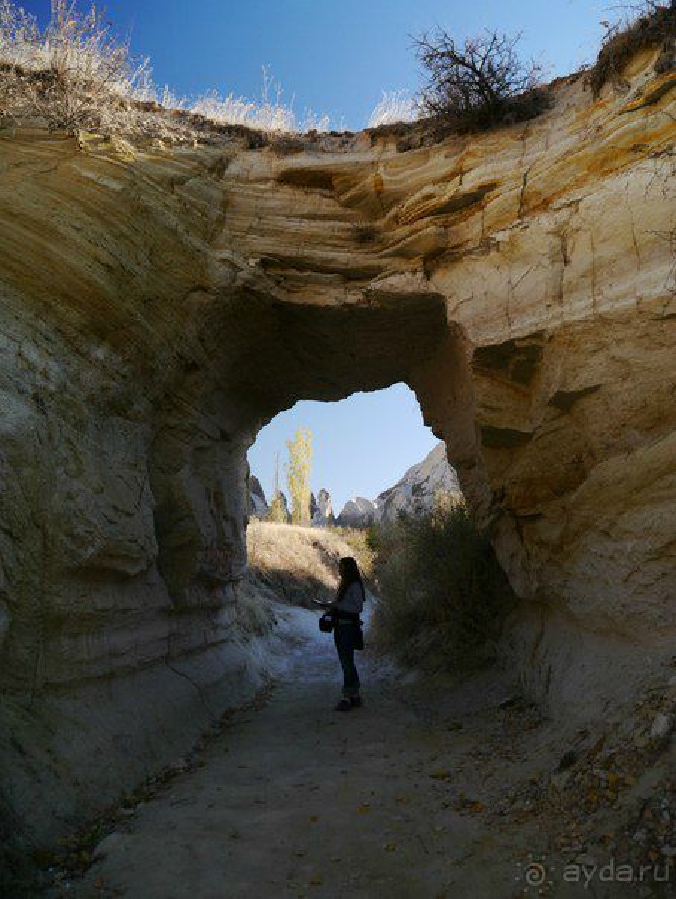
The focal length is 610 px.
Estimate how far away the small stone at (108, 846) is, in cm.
334.8
